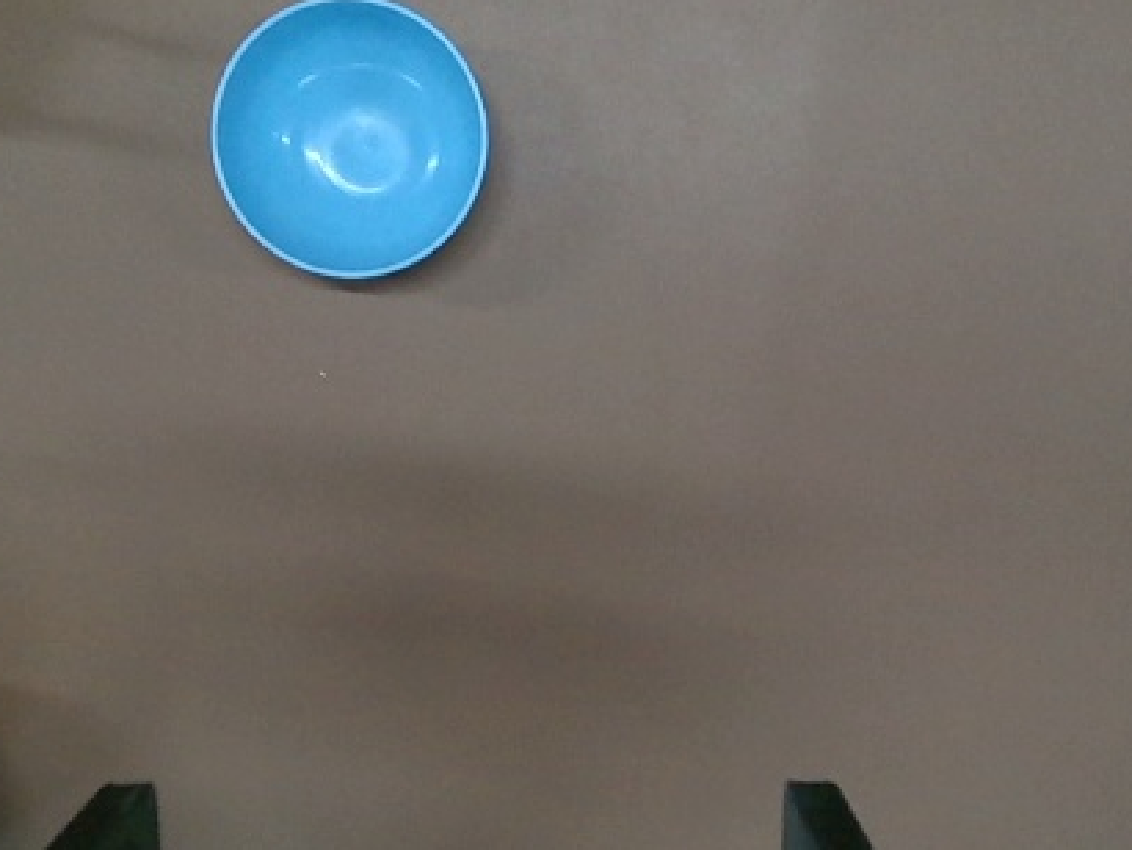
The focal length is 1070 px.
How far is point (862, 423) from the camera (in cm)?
58.7
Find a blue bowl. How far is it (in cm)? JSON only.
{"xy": [352, 131], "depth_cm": 55.1}
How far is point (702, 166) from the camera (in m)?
0.57
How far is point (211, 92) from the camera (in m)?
0.56
